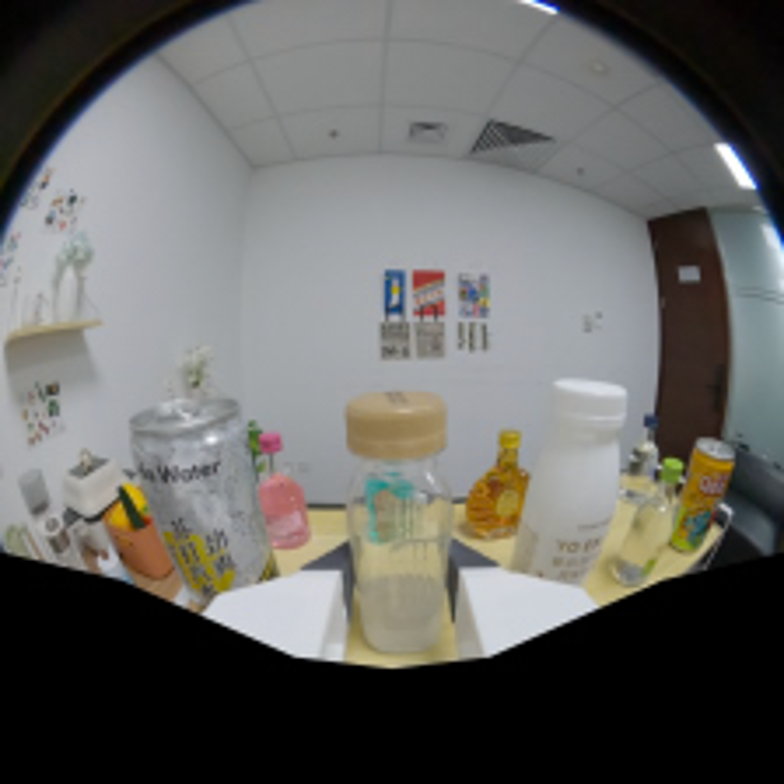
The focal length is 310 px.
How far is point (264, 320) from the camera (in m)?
1.82
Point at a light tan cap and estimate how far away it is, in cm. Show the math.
Location: (383, 425)
Endpoints: (348, 425), (446, 425)
Size in the image = 446 − 348 = 98 px
Real size ≈ 2.9 cm
Distance = focal length × real size ÷ size in the image = 310 × 2.9 ÷ 98 = 9.2 cm
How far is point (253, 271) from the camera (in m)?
1.75
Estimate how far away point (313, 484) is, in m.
2.05
